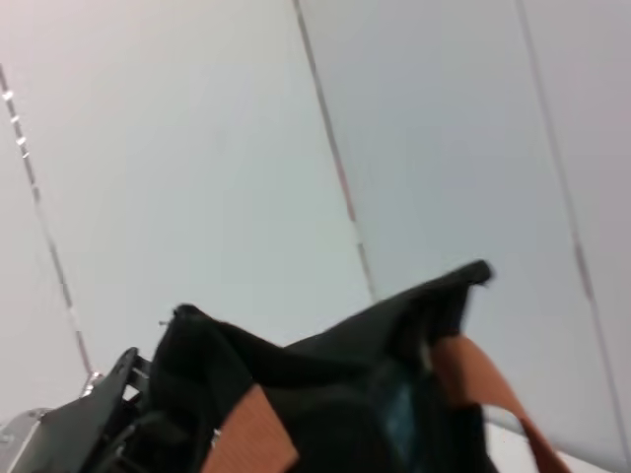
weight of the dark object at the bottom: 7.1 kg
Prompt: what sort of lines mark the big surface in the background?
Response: thin, dark slanting seams

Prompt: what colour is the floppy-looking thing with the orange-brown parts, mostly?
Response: black

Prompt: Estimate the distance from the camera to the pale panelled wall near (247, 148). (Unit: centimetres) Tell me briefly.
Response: Close to 84.3 cm.

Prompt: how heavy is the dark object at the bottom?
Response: it weighs 7.1 kg.

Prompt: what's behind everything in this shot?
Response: there's a pale wall or surface made of big flat panels.

